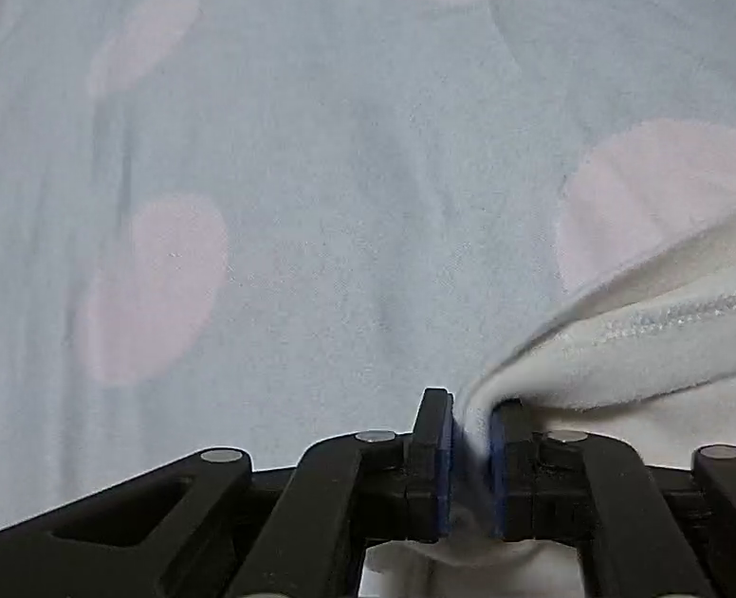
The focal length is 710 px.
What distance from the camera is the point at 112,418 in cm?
22.0

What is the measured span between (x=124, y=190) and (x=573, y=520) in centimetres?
22.4

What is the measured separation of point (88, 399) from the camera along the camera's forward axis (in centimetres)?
22.7

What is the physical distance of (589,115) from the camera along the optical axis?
20.0 centimetres

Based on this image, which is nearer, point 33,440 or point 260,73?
point 33,440

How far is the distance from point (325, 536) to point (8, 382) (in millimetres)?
219

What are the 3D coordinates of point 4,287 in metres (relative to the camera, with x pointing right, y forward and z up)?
(-0.157, 0.275, 0.002)

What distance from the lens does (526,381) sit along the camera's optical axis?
0.156 metres

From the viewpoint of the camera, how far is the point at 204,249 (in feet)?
0.770

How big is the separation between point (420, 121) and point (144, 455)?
5.40 inches

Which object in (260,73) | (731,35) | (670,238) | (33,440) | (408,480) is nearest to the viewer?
(408,480)

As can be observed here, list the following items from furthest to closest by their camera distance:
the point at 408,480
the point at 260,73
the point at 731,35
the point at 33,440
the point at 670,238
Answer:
the point at 260,73 > the point at 33,440 > the point at 731,35 > the point at 670,238 > the point at 408,480

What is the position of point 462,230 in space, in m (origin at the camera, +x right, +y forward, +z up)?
(0.027, 0.199, 0.019)

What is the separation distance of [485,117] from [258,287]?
8.8cm

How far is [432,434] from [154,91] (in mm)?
232

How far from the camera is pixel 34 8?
0.397 meters

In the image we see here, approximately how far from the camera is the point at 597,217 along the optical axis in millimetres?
184

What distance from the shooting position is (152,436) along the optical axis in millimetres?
210

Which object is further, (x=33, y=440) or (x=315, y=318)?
(x=33, y=440)

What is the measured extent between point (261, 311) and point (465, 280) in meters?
0.064

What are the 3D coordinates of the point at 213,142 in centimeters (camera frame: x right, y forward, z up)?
(-5.9, 25.7, 5.7)

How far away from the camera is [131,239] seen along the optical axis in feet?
0.830

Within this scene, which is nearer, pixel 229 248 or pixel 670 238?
pixel 670 238
